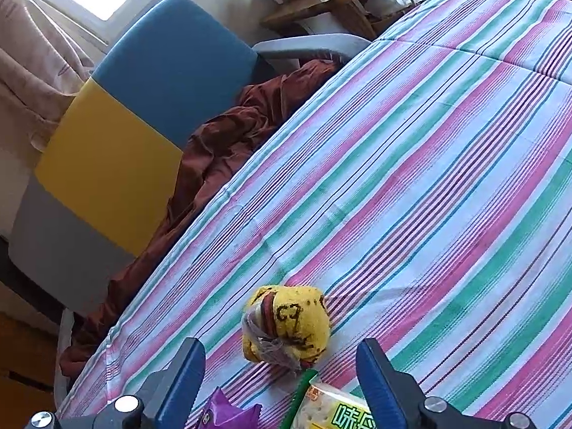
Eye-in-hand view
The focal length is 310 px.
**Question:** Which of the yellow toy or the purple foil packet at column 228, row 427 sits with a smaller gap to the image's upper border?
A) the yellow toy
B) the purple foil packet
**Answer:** A

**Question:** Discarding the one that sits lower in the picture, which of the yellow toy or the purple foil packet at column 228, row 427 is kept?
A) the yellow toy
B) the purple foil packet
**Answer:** A

